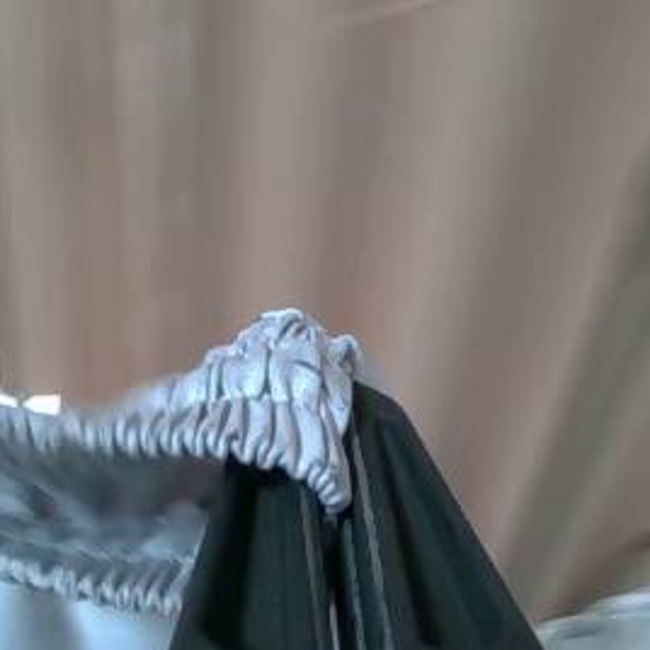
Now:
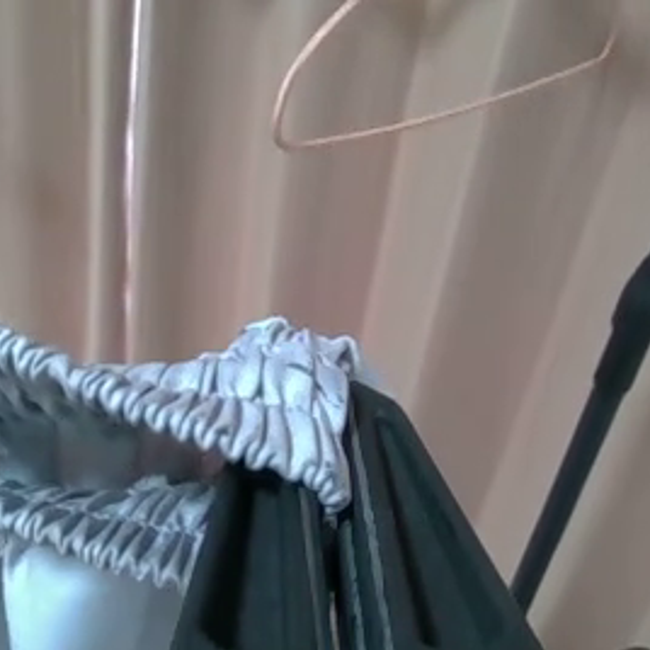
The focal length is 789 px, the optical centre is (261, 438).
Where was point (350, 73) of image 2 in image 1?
out of view
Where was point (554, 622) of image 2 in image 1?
[597, 523]
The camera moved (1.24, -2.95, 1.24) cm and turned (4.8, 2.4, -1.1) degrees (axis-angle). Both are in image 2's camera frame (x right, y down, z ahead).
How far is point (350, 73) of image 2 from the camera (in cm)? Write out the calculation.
Same point in image 1: out of view, so can't triangulate
Depth ≈ 68.3 cm
